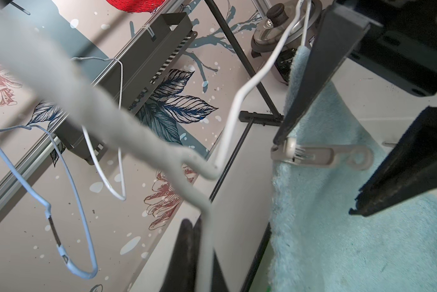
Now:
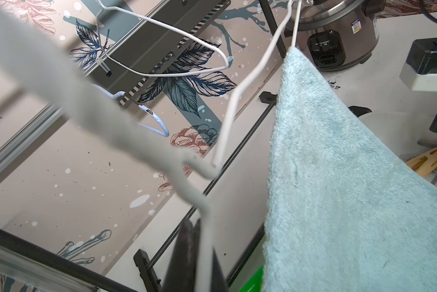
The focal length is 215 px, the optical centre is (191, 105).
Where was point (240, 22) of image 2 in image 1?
[210, 48]
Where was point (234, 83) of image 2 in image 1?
[213, 106]
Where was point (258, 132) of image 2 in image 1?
[242, 152]
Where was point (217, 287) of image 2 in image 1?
on the gripper
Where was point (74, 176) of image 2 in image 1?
[55, 232]
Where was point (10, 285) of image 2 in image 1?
out of view
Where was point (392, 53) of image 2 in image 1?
[349, 62]
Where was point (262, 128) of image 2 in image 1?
[245, 147]
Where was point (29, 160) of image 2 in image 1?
[2, 224]
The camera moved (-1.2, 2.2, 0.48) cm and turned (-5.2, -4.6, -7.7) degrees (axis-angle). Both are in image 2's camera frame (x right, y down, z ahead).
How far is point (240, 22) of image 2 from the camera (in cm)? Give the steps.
Same point in image 1: (210, 48)
Lens distortion: small, but non-square pixels can throw off triangulation
Depth ≈ 75.4 cm
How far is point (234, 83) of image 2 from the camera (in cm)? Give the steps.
Same point in image 1: (213, 106)
Lens distortion: small
Corrected for the turn = (213, 106) rotated by (5.2, 4.6, 7.7) degrees = (232, 91)
Shift in y = 91 - 83 = 8 px, too small to triangulate
Depth ≈ 78.6 cm
